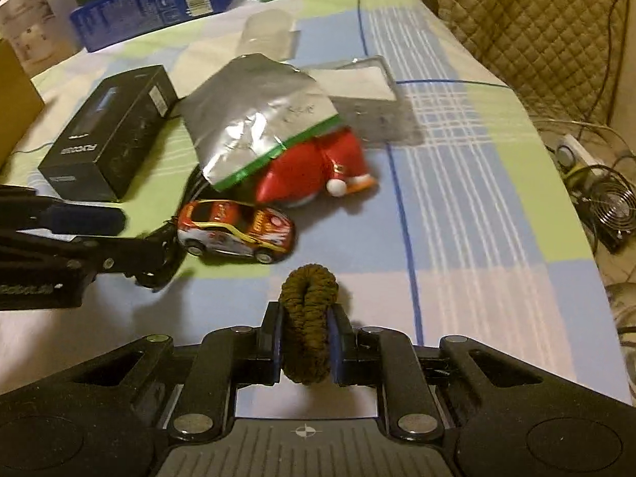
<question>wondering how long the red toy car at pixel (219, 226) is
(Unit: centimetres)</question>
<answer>6.4cm</answer>
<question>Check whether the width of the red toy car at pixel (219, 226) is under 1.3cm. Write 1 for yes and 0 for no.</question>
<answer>0</answer>
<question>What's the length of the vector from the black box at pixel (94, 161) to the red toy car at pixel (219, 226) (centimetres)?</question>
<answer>12.8cm</answer>
